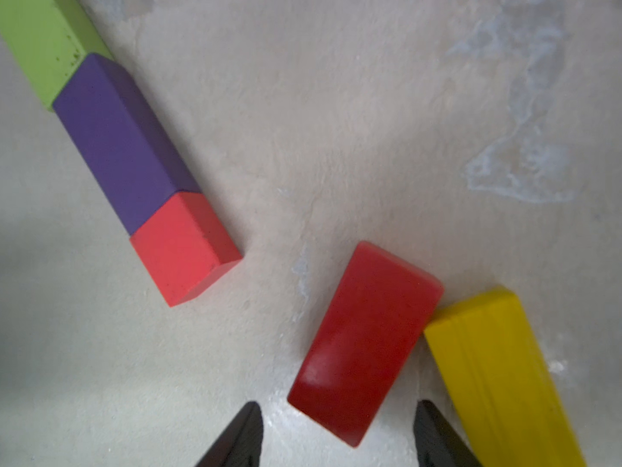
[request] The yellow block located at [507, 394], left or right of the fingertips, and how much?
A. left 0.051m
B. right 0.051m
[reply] B
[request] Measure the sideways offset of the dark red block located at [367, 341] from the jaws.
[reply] Right 0.009m
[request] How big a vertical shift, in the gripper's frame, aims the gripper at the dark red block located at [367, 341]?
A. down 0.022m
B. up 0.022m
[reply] B
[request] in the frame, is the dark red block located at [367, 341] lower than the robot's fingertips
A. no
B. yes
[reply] A
